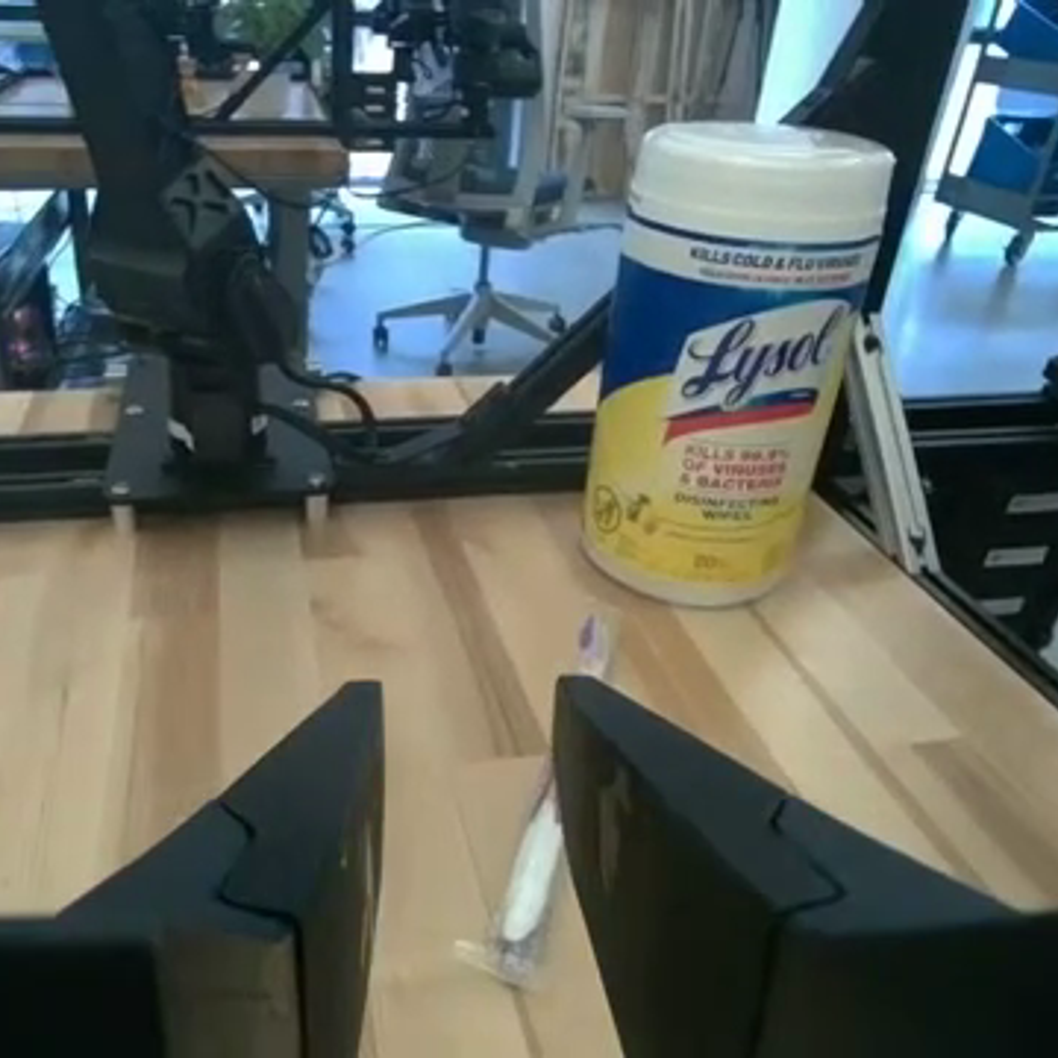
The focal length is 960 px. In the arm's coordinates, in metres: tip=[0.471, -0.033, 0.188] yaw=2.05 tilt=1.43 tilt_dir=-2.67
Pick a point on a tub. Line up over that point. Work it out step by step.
Tub: at (745, 360)
Going straight down, the gripper lands: below the picture
Gap right in the picture: about 0.142 m
Gap up in the picture: about 0.306 m
Picture right, in the arm's axes = (cos(yaw), sin(yaw)) = (cos(2.05), sin(2.05)) = (-0.461, 0.887)
Picture up, in the arm's axes = (-sin(yaw), cos(yaw)) = (-0.887, -0.461)
Move = gap right * picture right + gap up * picture up = 0.142 * (-0.461, 0.887) + 0.306 * (-0.887, -0.461) = (-0.337, -0.015) m
Goal = tip + move = (0.471, -0.033) + (-0.337, -0.015) = (0.134, -0.048) m
Distance to move = sqrt((-0.337)^2 + (-0.015)^2) = 0.337 m
Lined up already (within 0.02 m)? 0.337 >= 0.02, so no
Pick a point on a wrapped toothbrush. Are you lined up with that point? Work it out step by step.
Wrapped toothbrush: at (533, 868)
Going straight down, the gripper lands: below the picture
Gap right in the picture: about 0.042 m
Gap up in the picture: about 0.148 m
Picture right, in the arm's axes = (cos(yaw), sin(yaw)) = (cos(2.05), sin(2.05)) = (-0.461, 0.887)
Picture up, in the arm's axes = (-sin(yaw), cos(yaw)) = (-0.887, -0.461)
Move = gap right * picture right + gap up * picture up = 0.042 * (-0.461, 0.887) + 0.148 * (-0.887, -0.461) = (-0.151, -0.031) m
Goal = tip + move = (0.471, -0.033) + (-0.151, -0.031) = (0.320, -0.064) m
Distance to move = sqrt((-0.151)^2 + (-0.031)^2) = 0.154 m
Lined up (within 0.02 m)? 0.154 >= 0.02, so no
